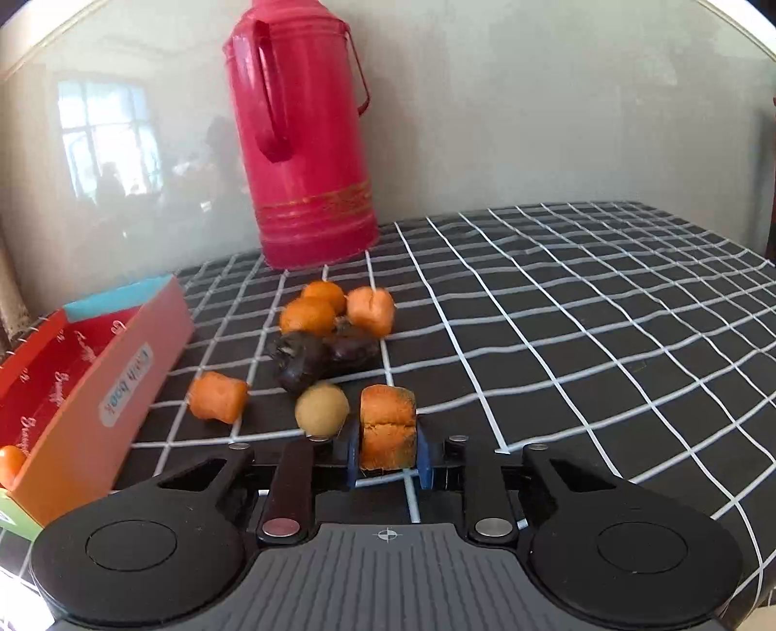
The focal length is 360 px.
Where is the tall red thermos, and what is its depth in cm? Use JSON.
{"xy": [303, 131], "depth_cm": 31.7}
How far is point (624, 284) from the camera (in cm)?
27.0
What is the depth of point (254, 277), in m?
0.392
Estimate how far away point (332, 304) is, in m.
0.262
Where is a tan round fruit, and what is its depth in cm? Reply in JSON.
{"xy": [321, 409], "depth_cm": 16.7}
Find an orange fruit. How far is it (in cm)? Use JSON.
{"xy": [307, 316], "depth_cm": 23.6}
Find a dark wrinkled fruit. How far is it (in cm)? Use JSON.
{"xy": [315, 359], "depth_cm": 20.1}
